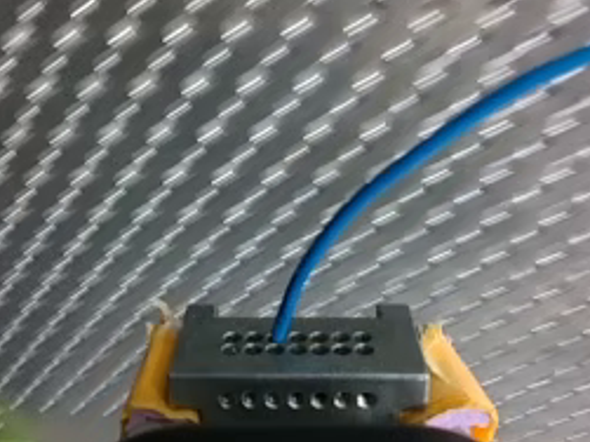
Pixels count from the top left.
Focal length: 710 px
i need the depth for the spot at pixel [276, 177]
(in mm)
Approx. 269mm.
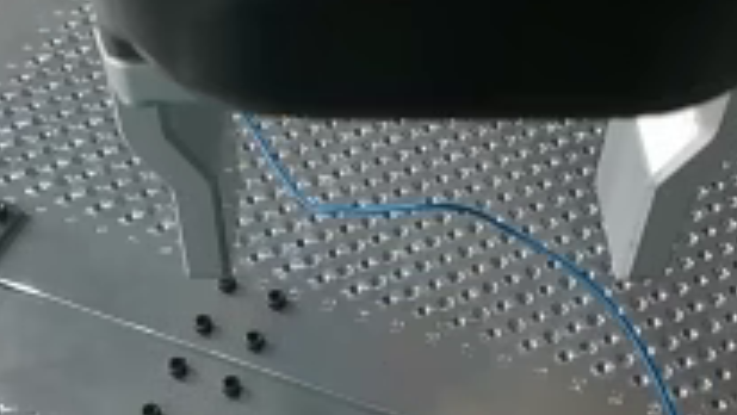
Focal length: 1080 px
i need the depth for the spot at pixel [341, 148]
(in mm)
Approx. 679mm.
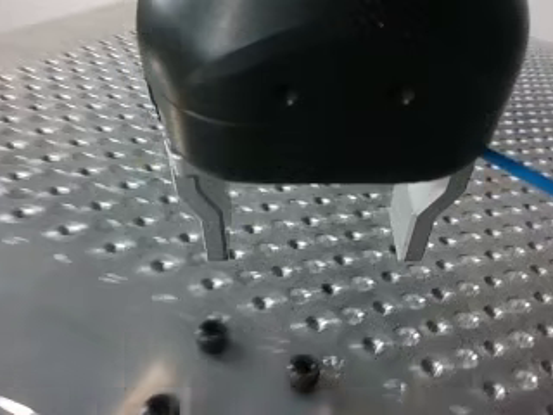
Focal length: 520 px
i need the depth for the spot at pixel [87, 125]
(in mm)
Approx. 274mm.
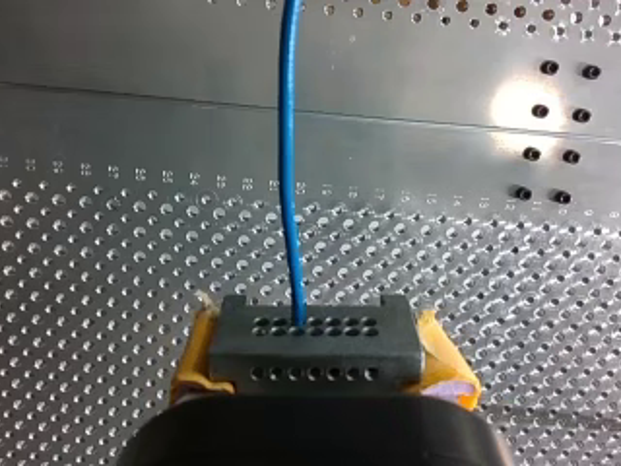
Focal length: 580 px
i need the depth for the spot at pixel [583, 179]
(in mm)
Approx. 442mm.
